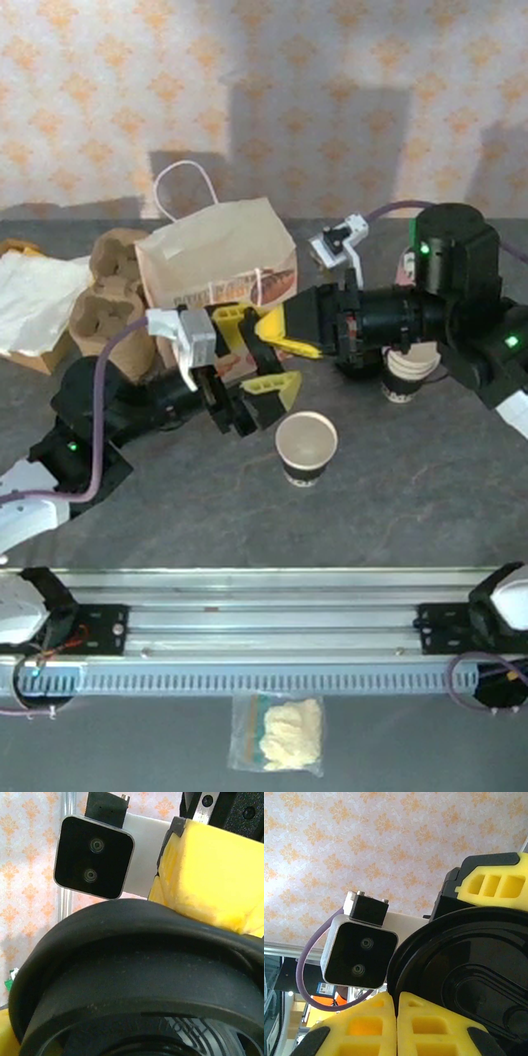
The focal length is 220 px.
In the wrist view, the vertical jog that puts the tool tip in line with the black lid near 154,990 is 4.4 cm up.
